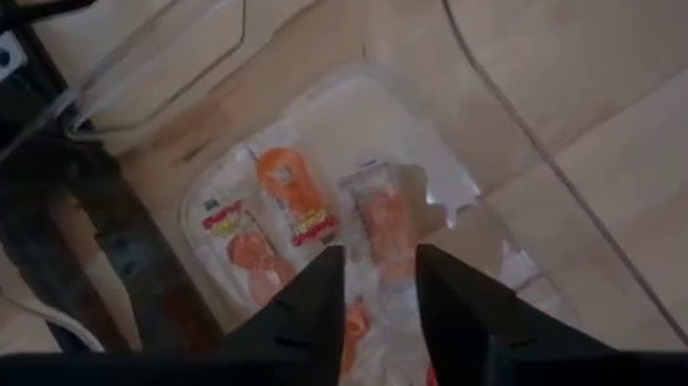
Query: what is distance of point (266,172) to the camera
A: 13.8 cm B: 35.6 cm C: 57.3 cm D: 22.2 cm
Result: D
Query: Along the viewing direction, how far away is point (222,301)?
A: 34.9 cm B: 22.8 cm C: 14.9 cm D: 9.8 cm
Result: B
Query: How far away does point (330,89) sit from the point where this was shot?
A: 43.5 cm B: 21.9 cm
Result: B
